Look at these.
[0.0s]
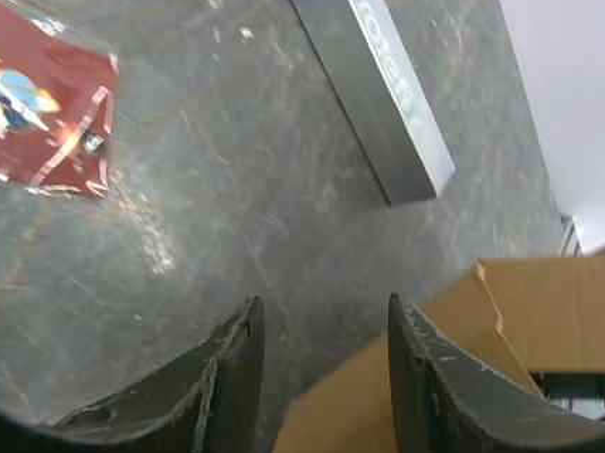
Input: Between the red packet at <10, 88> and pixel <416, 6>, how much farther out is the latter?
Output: 289 mm
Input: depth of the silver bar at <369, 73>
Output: 347 mm
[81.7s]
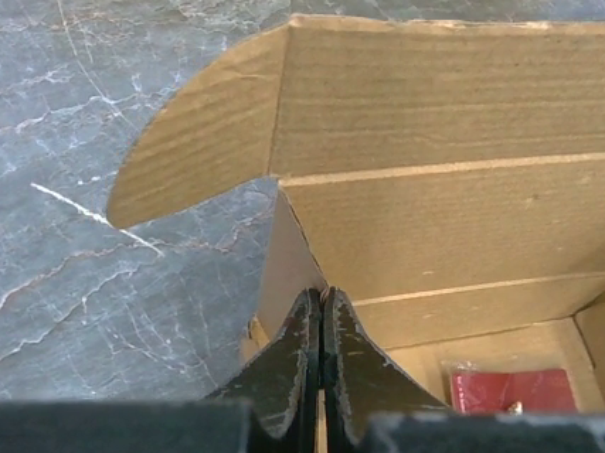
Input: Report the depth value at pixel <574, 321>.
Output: 281 mm
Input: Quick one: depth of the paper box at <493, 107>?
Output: 126 mm
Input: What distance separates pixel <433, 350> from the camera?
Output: 266 mm
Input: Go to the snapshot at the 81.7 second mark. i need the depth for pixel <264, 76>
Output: 107 mm
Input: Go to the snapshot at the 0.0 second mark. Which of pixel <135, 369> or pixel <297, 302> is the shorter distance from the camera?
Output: Pixel <135, 369>
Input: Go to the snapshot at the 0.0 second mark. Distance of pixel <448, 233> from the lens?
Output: 469 mm
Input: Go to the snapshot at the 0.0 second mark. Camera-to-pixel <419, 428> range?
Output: 90 mm
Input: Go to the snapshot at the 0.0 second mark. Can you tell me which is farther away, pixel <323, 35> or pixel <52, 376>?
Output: Pixel <323, 35>
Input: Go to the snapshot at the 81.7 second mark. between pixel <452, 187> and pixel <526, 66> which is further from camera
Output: Pixel <452, 187>
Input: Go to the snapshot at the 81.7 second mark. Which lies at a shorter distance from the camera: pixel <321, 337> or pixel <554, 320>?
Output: Pixel <321, 337>
